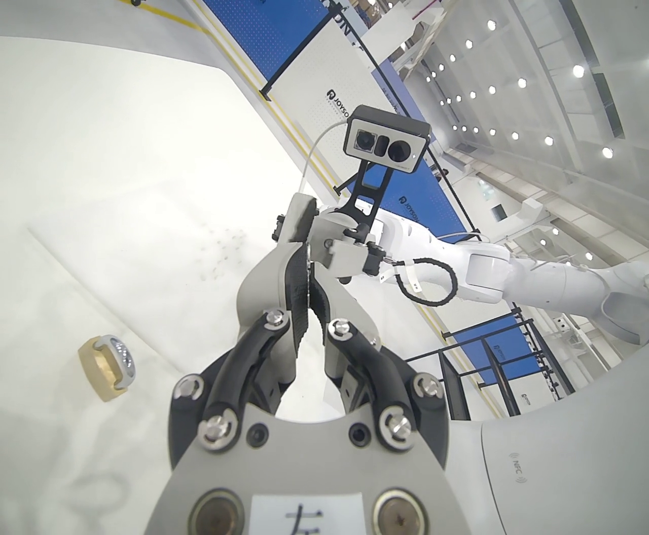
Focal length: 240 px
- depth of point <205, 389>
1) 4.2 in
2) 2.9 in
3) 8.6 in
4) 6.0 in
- 2
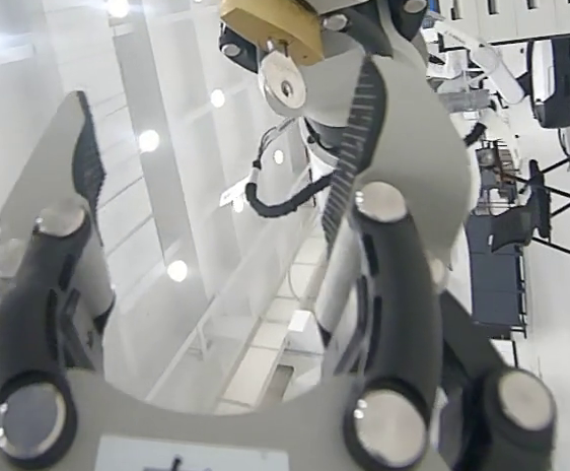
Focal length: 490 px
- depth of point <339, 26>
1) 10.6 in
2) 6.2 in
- 2
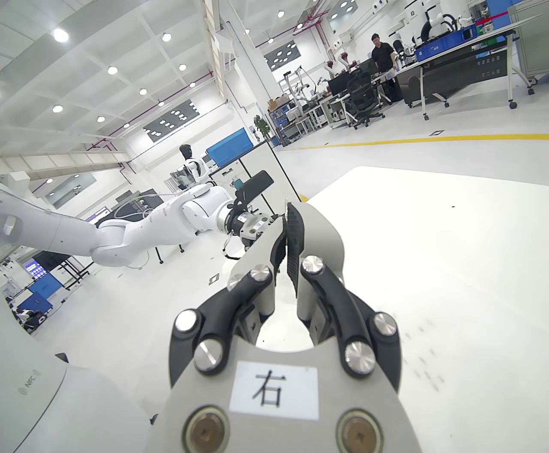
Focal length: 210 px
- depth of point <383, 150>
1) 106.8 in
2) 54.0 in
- 1
